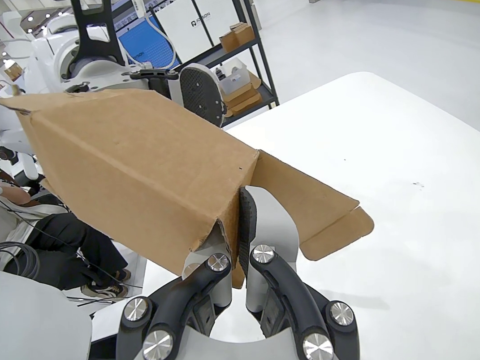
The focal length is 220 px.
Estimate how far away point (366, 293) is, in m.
0.237
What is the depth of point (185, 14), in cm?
276.5
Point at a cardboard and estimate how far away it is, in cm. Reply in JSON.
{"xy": [136, 166], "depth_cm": 8.1}
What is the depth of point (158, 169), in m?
0.085
